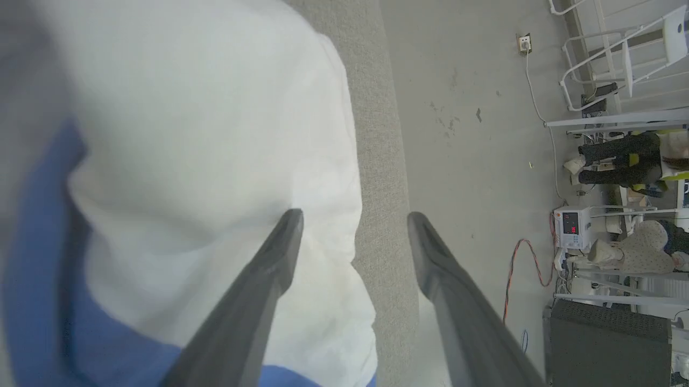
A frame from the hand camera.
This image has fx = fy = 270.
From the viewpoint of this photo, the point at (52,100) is 0.092 metres away.
